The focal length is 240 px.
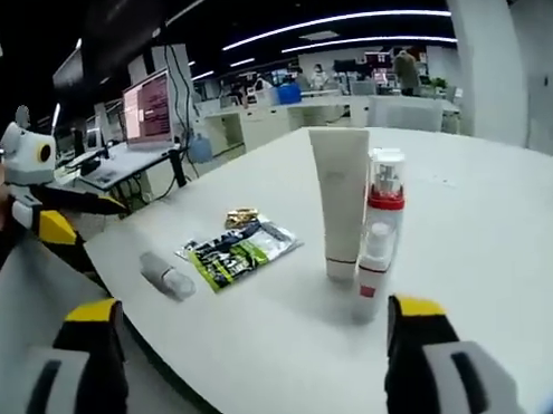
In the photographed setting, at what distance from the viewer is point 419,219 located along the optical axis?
36.4cm

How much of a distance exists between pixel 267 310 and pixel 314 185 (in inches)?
13.79

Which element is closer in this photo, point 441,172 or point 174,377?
point 174,377

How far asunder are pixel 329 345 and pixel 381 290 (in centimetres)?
7.7

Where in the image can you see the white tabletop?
[480, 267]

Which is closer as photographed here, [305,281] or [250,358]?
[250,358]

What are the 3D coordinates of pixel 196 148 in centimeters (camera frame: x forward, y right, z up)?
(337.3, -122.7, 89.3)

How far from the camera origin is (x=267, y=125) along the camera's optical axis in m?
2.82

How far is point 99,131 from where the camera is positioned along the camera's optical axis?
1.12 meters

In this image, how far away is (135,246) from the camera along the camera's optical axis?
419 mm

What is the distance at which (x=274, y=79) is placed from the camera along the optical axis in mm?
4727

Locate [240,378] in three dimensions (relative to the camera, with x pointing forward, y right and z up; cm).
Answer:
(18.3, -3.0, -16.9)

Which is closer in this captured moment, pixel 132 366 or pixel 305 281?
pixel 132 366

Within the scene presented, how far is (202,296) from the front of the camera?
0.954ft

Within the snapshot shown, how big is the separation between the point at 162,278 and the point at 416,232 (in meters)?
0.40

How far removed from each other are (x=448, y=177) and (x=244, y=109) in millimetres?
2900

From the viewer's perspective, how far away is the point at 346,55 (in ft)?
14.34

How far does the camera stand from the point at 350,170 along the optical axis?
21.9 centimetres
